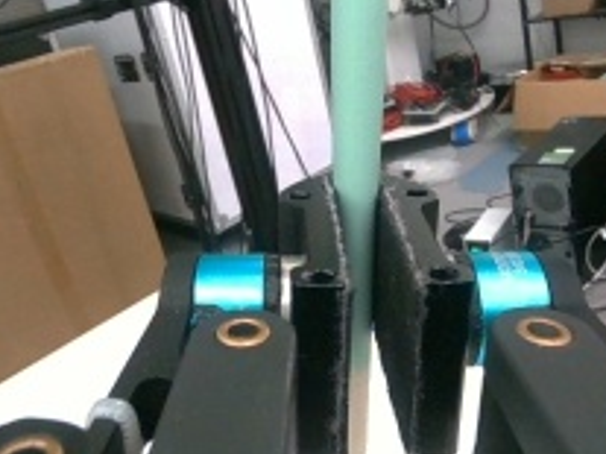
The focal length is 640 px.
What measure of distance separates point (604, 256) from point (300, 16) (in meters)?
1.401

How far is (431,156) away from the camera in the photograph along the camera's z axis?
3.072 meters

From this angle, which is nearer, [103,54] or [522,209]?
[522,209]

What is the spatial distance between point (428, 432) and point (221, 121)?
154.4 centimetres

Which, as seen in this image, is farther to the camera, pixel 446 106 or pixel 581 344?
pixel 446 106

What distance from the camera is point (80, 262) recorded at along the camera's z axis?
7.041 feet

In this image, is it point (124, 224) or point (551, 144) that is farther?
point (124, 224)

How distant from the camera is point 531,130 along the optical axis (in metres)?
2.728

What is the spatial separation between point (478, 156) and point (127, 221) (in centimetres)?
161.5

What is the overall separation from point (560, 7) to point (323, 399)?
3631 millimetres

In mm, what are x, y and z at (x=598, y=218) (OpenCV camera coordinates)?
(816, -25, 1772)

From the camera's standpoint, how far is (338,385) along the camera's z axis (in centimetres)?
8.2

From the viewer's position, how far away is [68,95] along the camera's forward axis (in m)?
2.029

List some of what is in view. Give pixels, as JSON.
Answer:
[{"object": "handle", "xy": [358, 77]}]

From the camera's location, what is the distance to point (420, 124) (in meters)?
3.102

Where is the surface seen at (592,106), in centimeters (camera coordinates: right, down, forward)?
(112.4, -46.7, 247.7)

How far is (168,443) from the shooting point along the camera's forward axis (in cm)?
5.5

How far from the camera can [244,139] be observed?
1584mm
